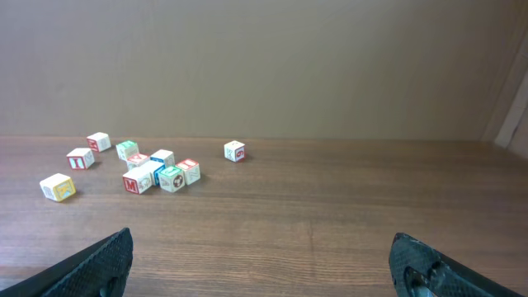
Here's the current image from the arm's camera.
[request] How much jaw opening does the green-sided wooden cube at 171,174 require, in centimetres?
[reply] Close to 3.9 centimetres.
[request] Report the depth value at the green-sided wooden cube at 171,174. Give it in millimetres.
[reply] Its depth is about 429 millimetres.
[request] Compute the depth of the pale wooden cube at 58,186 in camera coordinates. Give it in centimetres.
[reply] Looks like 40.7 centimetres.
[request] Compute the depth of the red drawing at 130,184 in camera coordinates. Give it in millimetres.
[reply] The red drawing at 130,184 sits about 428 millimetres away.
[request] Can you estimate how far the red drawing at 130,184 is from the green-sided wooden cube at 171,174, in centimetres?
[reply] Close to 6.7 centimetres.
